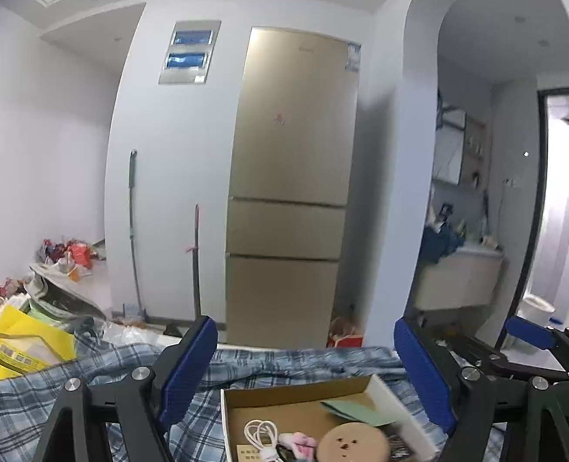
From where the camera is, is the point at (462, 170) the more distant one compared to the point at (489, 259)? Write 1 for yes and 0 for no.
1
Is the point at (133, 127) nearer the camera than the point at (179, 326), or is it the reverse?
The point at (133, 127).
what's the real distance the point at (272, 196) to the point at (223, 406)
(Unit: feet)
~3.0 feet.
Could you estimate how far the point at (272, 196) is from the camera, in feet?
~3.7 feet.
